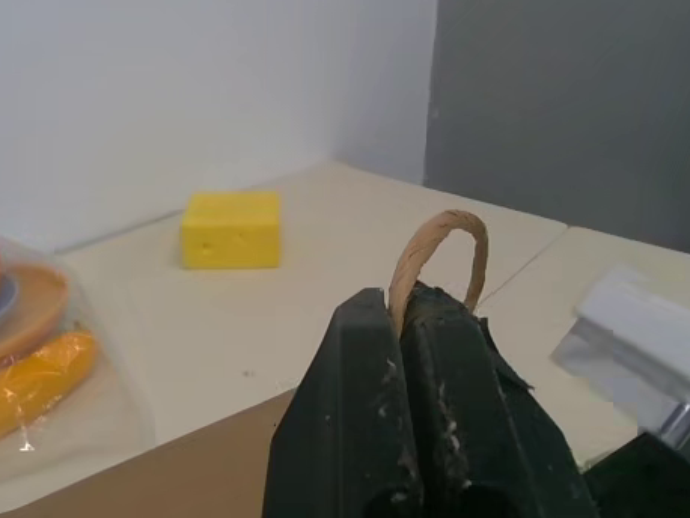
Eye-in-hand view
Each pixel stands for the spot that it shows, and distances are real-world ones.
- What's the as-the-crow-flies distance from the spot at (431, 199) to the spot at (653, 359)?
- 67 centimeters
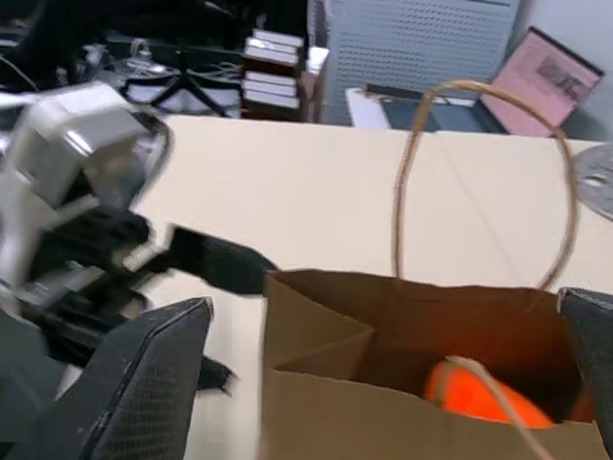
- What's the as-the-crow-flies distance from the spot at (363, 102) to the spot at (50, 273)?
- 97 centimeters
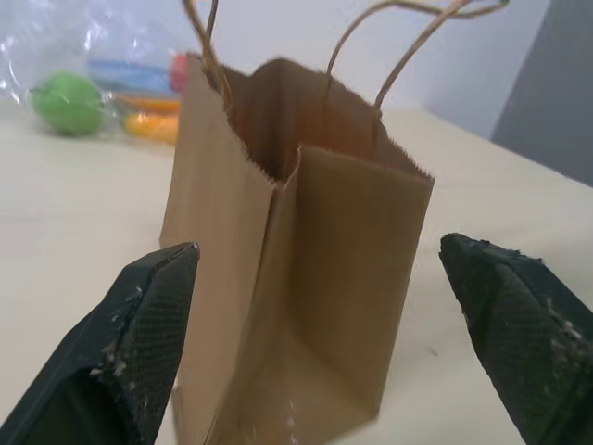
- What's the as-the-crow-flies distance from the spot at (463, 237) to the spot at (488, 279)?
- 2 centimeters
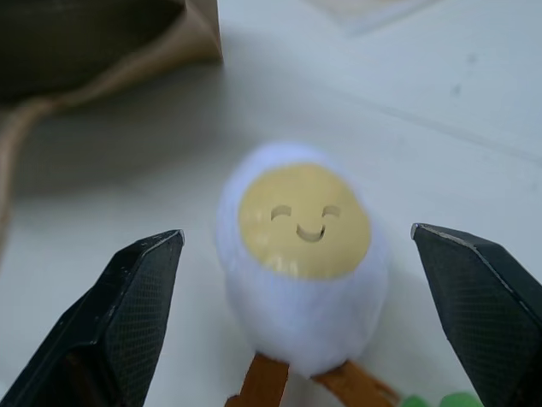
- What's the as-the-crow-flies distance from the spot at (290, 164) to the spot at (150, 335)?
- 9 centimeters
